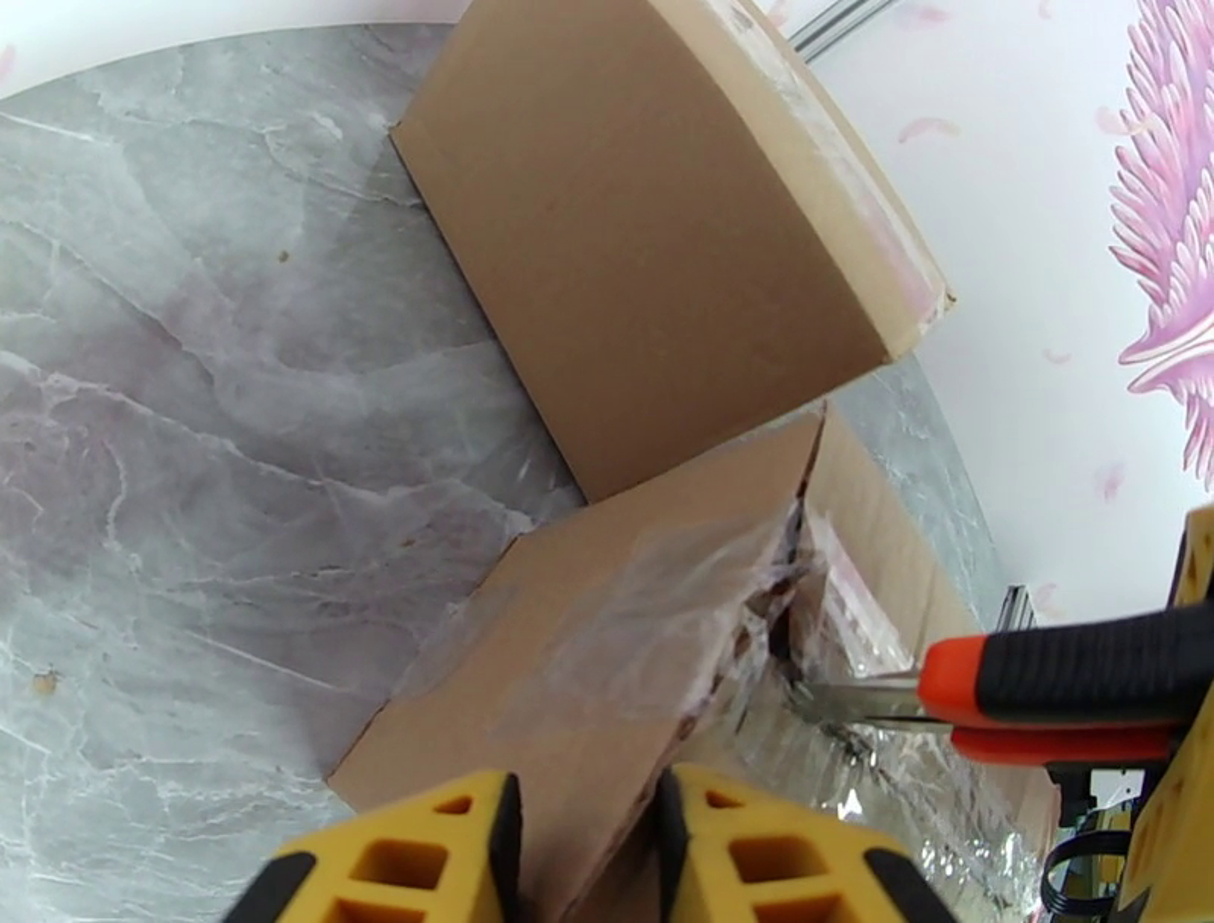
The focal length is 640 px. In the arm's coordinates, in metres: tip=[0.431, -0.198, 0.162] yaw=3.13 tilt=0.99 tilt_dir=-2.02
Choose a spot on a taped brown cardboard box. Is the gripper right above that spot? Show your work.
Taped brown cardboard box: pixel (597, 715)
Where the gripper would land: (582, 785)
Offset right in the image ≈ 0.013 m
Offset up in the image ≈ 0.012 m
Image right, in the arm's axes = (cos(yaw), sin(yaw)) = (cos(3.13), sin(3.13)) = (-1.000, 0.012)
Image up, in the arm's axes = (-sin(yaw), cos(yaw)) = (-0.012, -1.000)
Move = offset right * image right + offset up * image up = 0.013 * (-1.000, 0.012) + 0.012 * (-0.012, -1.000) = (-0.013, -0.012) m
Target = tip + move = (0.431, -0.198) + (-0.013, -0.012) = (0.418, -0.210) m
Length of the move = sqrt((-0.013)^2 + (-0.012)^2) = 0.018 m
Lined up (within 0.02 m)? 0.018 < 0.02, so yes
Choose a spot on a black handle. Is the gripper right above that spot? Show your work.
Black handle: pixel (1093, 655)
Where the gripper would land: (582, 785)
Offset right in the image ≈ 0.031 m
Offset up in the image ≈ 0.012 m
Image right, in the arm's axes = (cos(yaw), sin(yaw)) = (cos(3.13), sin(3.13)) = (-1.000, 0.012)
Image up, in the arm's axes = (-sin(yaw), cos(yaw)) = (-0.012, -1.000)
Move = offset right * image right + offset up * image up = 0.031 * (-1.000, 0.012) + 0.012 * (-0.012, -1.000) = (-0.031, -0.012) m
Target = tip + move = (0.431, -0.198) + (-0.031, -0.012) = (0.400, -0.210) m
Length of the move = sqrt((-0.031)^2 + (-0.012)^2) = 0.033 m
Lined up (within 0.02 m)? 0.033 >= 0.02, so no
